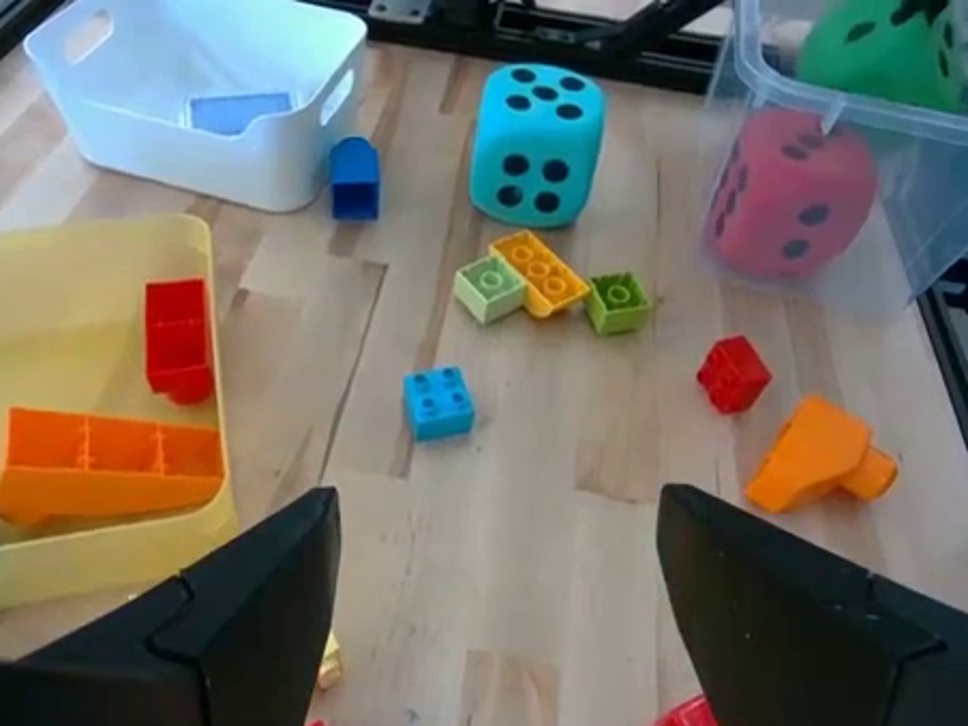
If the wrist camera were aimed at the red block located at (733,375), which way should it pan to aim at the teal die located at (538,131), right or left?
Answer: Left
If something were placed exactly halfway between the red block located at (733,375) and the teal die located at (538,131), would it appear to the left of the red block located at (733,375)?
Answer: Yes
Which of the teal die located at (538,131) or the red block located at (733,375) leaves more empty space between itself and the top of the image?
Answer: The red block
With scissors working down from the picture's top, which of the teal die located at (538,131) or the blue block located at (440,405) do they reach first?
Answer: The teal die
